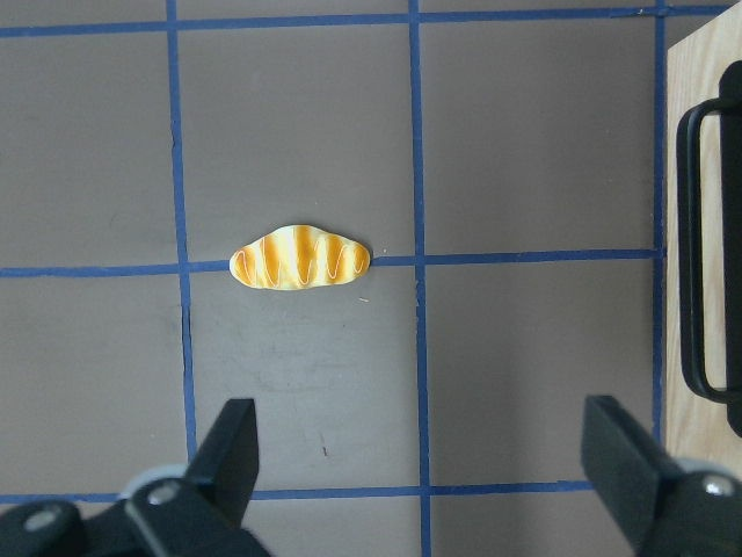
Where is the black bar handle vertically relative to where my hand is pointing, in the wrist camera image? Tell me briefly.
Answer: Looks like 3.5 inches up.
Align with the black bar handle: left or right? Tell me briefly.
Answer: My answer: right.
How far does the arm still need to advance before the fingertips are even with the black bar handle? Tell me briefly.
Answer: 6.1 inches or so.
